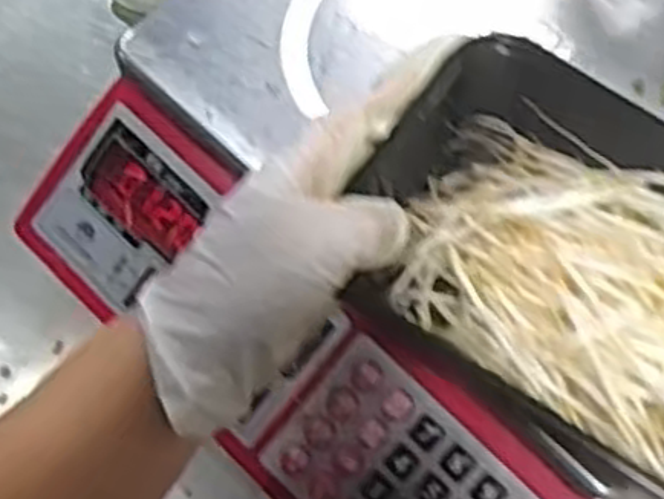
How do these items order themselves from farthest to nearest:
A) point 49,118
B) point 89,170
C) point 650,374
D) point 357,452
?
point 49,118, point 89,170, point 357,452, point 650,374

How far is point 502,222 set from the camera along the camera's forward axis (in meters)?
0.407

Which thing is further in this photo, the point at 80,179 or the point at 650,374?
the point at 80,179

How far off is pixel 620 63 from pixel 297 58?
14.5 cm

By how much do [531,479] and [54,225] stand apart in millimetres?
260

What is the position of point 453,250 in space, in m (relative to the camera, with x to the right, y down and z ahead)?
(0.048, 0.000, 0.413)

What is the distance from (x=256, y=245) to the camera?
346 millimetres

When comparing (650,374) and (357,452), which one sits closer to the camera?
(650,374)

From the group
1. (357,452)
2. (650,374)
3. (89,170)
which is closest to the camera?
(650,374)

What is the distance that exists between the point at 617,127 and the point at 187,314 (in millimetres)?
174

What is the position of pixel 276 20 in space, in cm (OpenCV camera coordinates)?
(-2.5, -10.4, 48.8)

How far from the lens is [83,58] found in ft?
2.024

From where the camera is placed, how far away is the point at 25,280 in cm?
58.6

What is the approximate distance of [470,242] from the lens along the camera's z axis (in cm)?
40.9

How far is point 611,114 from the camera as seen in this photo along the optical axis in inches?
15.49

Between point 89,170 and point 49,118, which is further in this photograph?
point 49,118

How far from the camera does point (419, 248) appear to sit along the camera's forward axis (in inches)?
16.36

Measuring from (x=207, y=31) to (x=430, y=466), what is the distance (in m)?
0.217

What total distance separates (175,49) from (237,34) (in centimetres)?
2.9

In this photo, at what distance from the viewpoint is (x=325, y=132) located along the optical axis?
370 millimetres

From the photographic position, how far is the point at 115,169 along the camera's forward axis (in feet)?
1.683

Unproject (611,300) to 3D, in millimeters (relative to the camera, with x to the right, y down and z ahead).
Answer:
(103, 19, 387)

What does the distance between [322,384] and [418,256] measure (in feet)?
0.293
